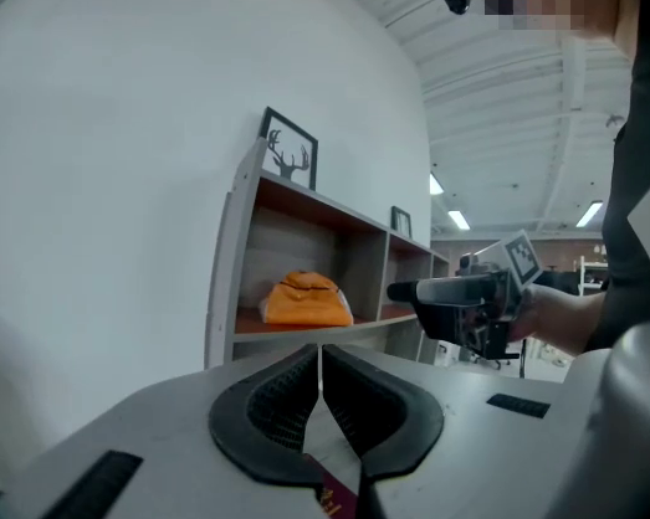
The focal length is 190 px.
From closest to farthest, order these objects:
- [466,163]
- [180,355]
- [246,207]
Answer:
[246,207]
[180,355]
[466,163]

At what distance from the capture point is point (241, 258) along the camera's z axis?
21.4 centimetres

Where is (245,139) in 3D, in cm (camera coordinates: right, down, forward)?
(-15.7, -23.9, 31.6)

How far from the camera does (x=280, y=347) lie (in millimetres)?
395

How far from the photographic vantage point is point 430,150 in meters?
2.152

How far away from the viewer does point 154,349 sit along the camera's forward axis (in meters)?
0.231

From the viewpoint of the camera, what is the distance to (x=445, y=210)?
3.822 meters

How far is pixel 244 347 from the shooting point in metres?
0.341

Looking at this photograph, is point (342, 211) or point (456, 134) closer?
point (342, 211)

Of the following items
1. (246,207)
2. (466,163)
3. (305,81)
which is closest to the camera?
(246,207)

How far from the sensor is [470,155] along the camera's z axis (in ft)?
6.603

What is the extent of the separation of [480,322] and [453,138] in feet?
8.353

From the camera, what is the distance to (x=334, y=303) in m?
0.326

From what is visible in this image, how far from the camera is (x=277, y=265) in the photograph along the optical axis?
387 millimetres

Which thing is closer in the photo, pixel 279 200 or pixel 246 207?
pixel 246 207

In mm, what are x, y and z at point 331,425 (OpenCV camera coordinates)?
(23, 473, 437)

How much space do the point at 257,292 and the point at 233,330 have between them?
15.5 cm

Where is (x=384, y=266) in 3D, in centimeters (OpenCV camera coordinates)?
(13.4, 1.6, 41.3)

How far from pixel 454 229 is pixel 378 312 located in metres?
5.601

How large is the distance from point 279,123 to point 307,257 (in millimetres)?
309

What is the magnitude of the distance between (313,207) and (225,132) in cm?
23.2

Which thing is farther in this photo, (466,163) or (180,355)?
(466,163)

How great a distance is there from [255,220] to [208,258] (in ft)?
0.381
